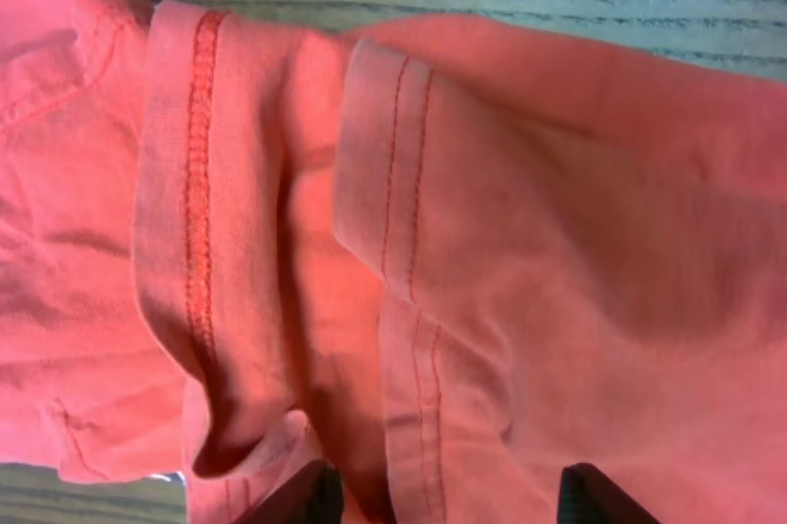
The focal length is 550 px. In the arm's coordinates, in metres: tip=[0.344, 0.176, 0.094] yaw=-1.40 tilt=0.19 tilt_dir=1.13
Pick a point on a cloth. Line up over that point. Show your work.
Cloth: at (455, 251)
Spot straight below the gripper: (486, 334)
Offset right in the picture ≈ -0.010 m
Offset up in the picture ≈ 0.025 m
Picture right, in the arm's axes = (cos(yaw), sin(yaw)) = (cos(-1.40), sin(-1.40)) = (0.170, -0.985)
Picture up, in the arm's axes = (-sin(yaw), cos(yaw)) = (0.985, 0.170)
Move = offset right × picture right + offset up × picture up = -0.010 × (0.170, -0.985) + 0.025 × (0.985, 0.170) = (0.023, 0.014) m
Target = tip + move = (0.344, 0.176) + (0.023, 0.014) = (0.367, 0.190) m
Length of the move = √(0.023² + 0.014²) = 0.027 m
Lined up to begin with (within 0.02 m)? 0.027 ≥ 0.02, so no
